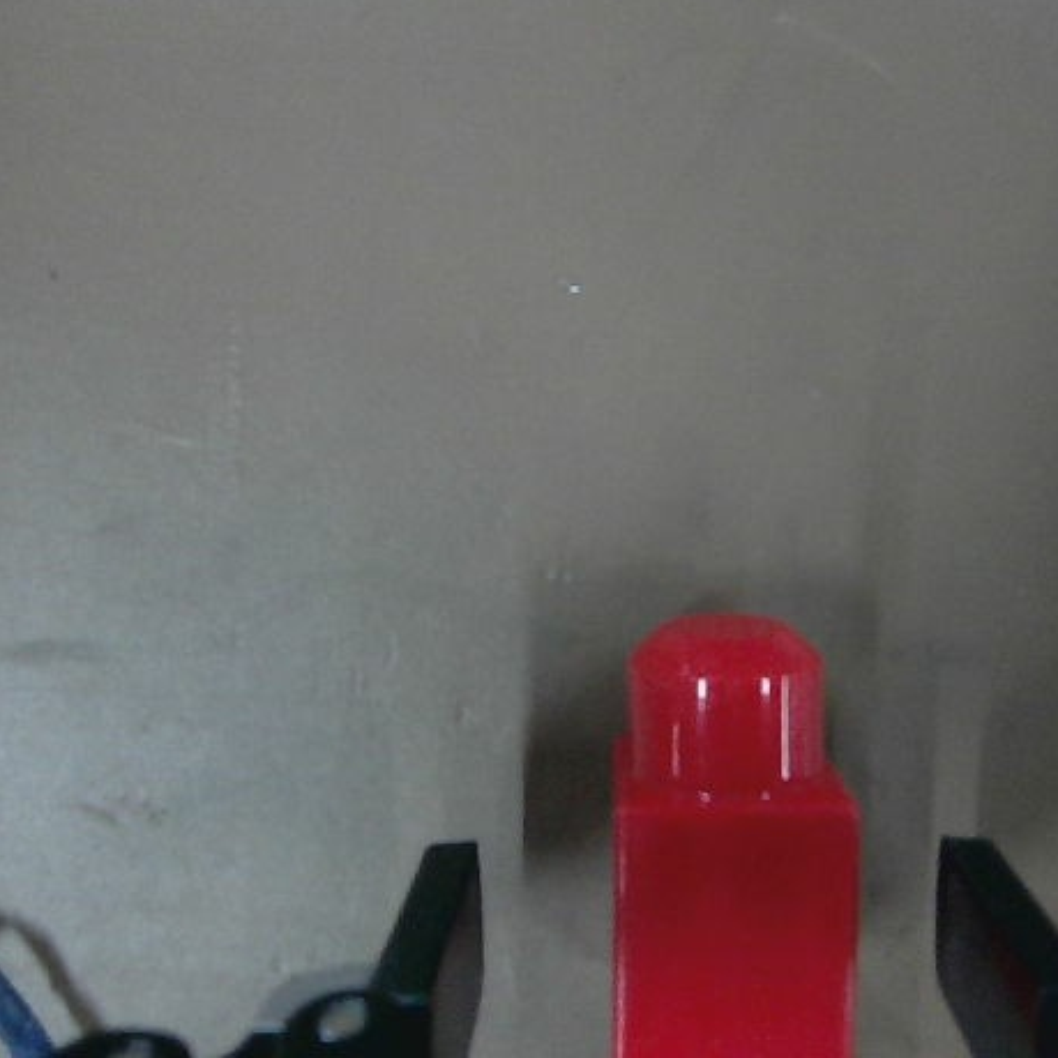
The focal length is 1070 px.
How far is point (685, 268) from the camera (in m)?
0.161
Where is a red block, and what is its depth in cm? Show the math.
Location: (738, 817)
Endpoints: (616, 836), (858, 836)
Size in pixels = 858 - 616 = 242 px
Real size ≈ 3.1 cm
Depth = focal length × real size / size in pixels = 1070 × 3.1 / 242 = 13.7 cm
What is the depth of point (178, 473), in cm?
16.2
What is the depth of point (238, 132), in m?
0.158
